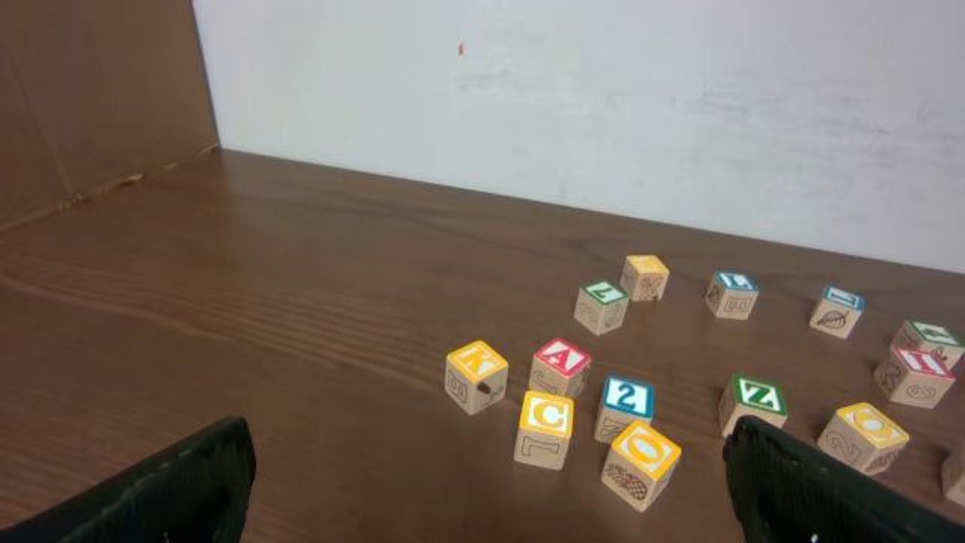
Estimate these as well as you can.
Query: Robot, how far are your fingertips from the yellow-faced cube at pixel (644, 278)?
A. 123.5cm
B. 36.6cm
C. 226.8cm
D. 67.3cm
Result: B
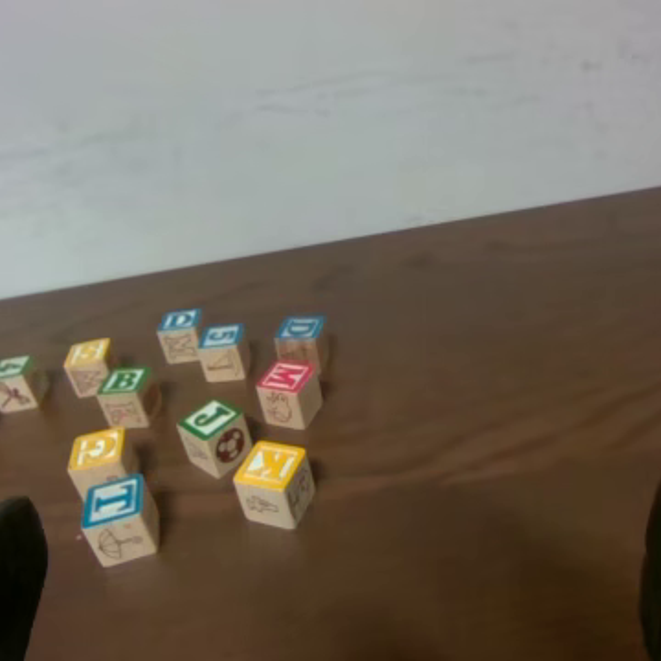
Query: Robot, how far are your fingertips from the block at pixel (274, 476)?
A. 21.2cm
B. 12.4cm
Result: A
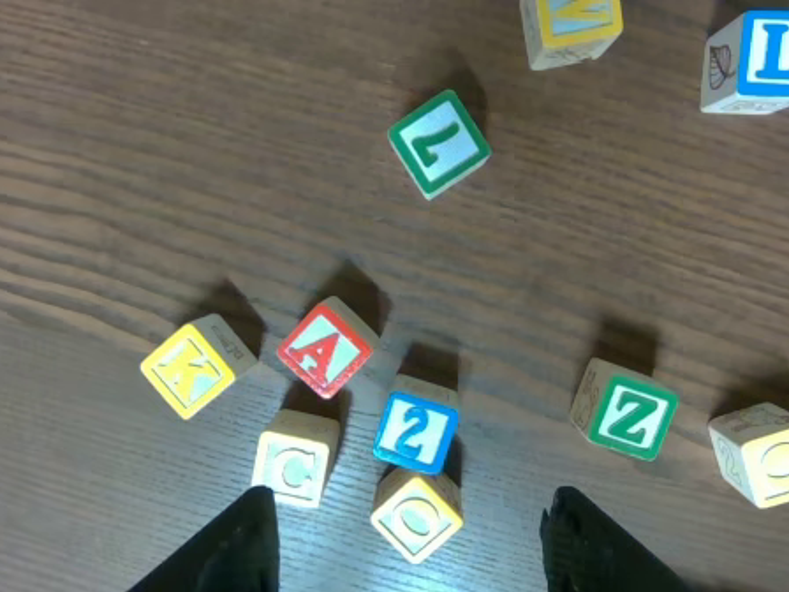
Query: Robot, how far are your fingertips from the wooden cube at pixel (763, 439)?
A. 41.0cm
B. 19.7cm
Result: B
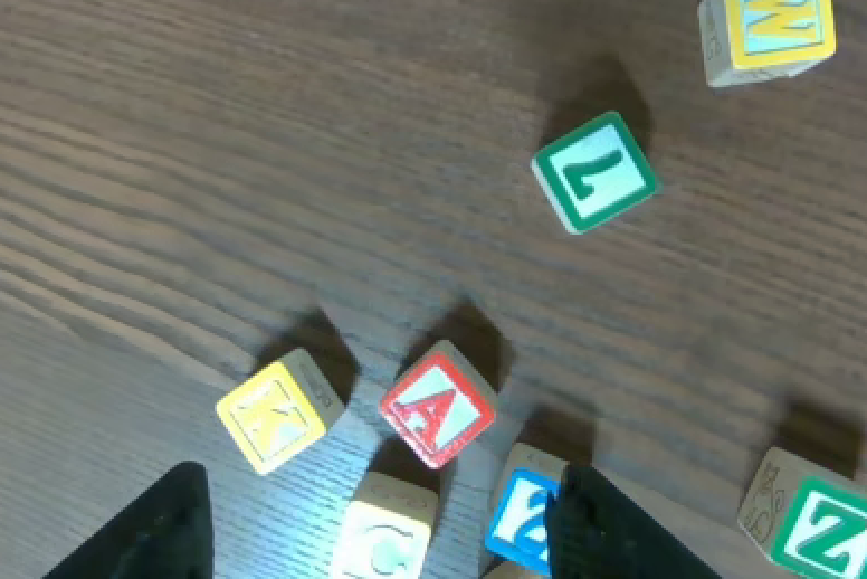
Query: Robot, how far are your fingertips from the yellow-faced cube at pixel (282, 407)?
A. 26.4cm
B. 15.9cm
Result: B
